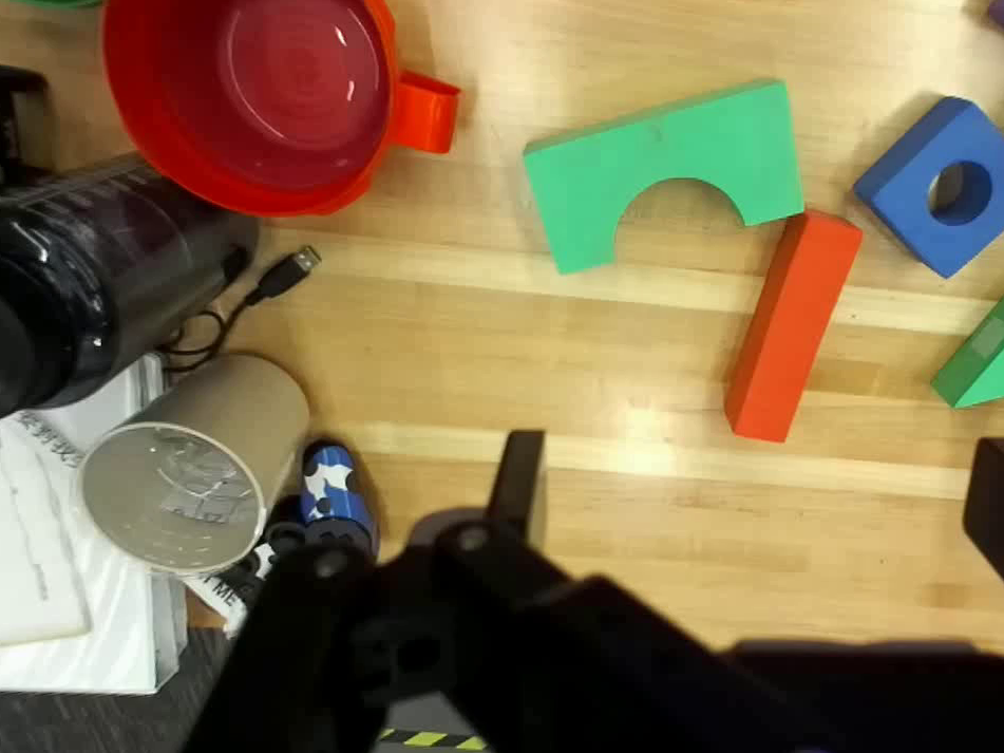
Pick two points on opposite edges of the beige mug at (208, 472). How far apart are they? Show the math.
Actual size ≈ 9.4 cm
Edges: (157, 400), (257, 540)
Size in pixels = sqrt((257 - 157)^2 + (540 - 400)^2) = 172 px
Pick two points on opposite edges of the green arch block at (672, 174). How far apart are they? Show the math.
Actual size ≈ 14.9 cm
Edges: (538, 209), (794, 143)
Size in pixels = sqrt((794 - 538)^2 + (209 - 143)^2) = 264 px
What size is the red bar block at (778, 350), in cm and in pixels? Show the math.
Actual size ≈ 14.9 cm
Edges: (746, 437), (830, 216)
Size in pixels = sqrt((830 - 746)^2 + (437 - 216)^2) = 236 px
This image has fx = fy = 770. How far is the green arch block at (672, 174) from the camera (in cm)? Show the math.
Distance from the camera = focal length * actual size / size in pixels = 770 * 14.9 / 264 = 43.5 cm
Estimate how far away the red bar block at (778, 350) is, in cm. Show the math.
Distance from the camera = focal length * actual size / size in pixels = 770 * 14.9 / 236 = 48.6 cm
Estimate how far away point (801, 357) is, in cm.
49.0
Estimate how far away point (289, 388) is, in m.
0.501
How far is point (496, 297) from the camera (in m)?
0.502
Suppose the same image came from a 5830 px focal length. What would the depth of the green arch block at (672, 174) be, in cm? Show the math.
Distance from the camera = focal length * actual size / size in pixels = 5830 * 14.9 / 264 = 329.0 cm
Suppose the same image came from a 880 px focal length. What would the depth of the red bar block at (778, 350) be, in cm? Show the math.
Distance from the camera = focal length * actual size / size in pixels = 880 * 14.9 / 236 = 55.6 cm
